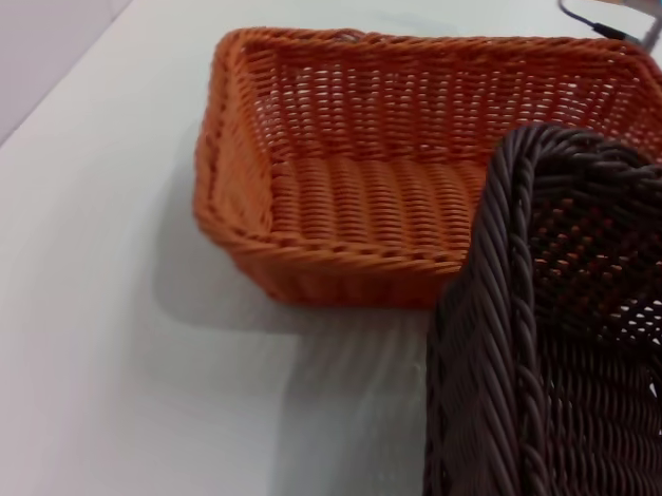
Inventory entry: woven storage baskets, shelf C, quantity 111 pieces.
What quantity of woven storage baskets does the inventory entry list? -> The entry lists 111 pieces.
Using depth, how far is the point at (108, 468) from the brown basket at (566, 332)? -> 30.0 cm.
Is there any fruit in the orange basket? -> No, there is no fruit visible in the orange basket.
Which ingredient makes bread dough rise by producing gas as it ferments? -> Yeast
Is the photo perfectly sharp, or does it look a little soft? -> The photo looks a little soft and slightly blurry.
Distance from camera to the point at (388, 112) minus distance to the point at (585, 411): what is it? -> 18.0 cm.
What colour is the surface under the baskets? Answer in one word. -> White
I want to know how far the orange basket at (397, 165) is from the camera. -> 58.7 cm.
